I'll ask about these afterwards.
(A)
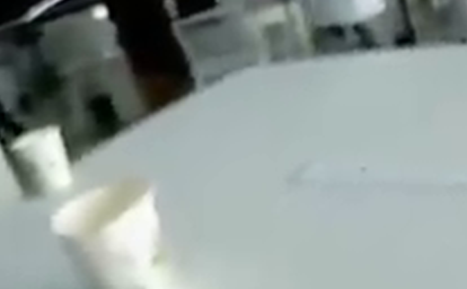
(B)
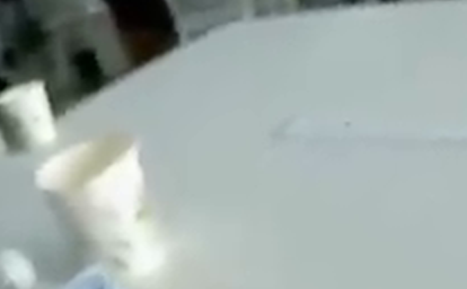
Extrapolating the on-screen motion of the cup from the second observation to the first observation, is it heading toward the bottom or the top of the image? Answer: the bottom
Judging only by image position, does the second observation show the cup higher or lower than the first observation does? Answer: higher
